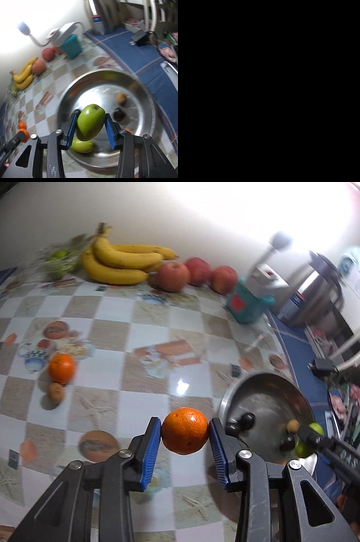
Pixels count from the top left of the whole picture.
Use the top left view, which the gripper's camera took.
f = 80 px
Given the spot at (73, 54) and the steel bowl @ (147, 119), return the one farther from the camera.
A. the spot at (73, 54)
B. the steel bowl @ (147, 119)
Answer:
A. the spot at (73, 54)
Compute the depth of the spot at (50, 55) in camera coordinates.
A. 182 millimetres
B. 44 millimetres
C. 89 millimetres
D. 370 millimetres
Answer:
D. 370 millimetres
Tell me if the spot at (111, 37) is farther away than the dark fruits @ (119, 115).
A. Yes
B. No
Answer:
A. Yes
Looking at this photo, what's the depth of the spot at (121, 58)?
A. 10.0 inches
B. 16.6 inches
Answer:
A. 10.0 inches
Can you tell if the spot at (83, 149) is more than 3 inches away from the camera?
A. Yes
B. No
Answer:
A. Yes
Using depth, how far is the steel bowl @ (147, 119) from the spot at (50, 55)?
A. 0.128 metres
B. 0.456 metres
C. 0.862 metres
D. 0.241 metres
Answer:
B. 0.456 metres
